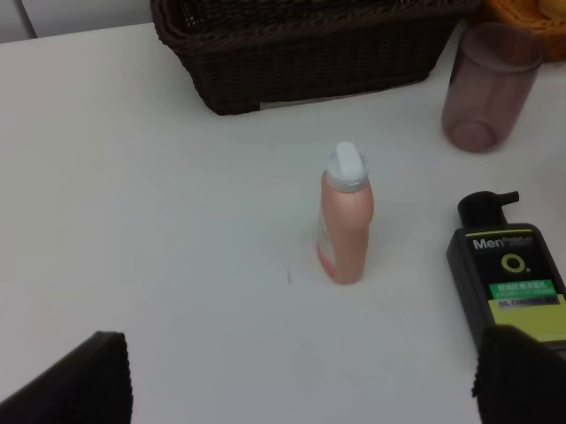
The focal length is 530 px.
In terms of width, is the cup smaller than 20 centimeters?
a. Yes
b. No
a
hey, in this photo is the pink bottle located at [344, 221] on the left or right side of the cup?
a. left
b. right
a
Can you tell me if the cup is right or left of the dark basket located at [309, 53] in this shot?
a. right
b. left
a
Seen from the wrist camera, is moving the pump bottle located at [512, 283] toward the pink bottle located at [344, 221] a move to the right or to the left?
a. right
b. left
b
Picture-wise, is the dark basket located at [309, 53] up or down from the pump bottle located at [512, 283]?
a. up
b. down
a
